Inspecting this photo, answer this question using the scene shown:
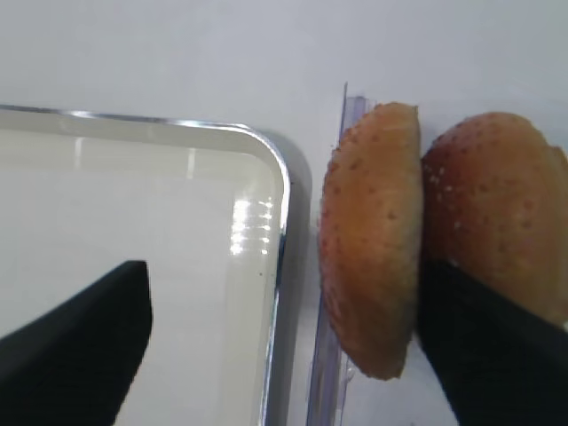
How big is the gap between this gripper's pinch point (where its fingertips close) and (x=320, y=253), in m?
0.017

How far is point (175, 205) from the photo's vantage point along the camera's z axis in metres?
0.225

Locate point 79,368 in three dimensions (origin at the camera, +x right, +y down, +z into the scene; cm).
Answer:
(-4.0, 3.3, 8.4)

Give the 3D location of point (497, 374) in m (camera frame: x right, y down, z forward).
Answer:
(0.040, 0.033, 0.083)

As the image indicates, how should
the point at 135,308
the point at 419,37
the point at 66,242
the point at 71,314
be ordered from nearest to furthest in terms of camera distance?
1. the point at 71,314
2. the point at 135,308
3. the point at 419,37
4. the point at 66,242

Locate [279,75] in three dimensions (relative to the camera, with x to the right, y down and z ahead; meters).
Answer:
(-0.004, -0.062, 0.219)

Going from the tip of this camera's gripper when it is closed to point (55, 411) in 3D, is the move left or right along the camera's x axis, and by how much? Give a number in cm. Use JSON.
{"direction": "left", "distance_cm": 3.9}

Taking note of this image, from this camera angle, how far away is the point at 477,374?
91mm

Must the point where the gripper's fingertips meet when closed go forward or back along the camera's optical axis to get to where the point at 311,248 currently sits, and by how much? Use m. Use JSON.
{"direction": "forward", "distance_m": 0.092}

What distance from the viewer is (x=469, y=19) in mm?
207

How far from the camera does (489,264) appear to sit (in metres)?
0.116

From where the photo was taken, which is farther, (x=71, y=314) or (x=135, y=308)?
(x=135, y=308)

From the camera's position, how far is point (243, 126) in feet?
0.640

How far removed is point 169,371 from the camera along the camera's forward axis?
0.738 feet

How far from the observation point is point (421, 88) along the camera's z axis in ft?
0.687

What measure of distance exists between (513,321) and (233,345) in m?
0.161

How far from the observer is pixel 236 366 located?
22.1cm

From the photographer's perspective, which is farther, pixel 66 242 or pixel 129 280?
pixel 66 242

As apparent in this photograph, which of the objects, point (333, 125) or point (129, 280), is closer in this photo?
point (129, 280)

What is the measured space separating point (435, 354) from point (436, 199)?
47 mm

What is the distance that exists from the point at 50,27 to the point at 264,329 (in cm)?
19.8

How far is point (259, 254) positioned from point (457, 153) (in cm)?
11.5

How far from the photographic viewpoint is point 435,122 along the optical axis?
208mm

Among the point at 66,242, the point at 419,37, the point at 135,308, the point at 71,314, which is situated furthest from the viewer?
the point at 66,242

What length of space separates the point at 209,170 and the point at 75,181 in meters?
0.074

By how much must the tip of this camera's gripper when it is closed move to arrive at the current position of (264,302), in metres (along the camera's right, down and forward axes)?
(-0.011, 0.027, 0.097)
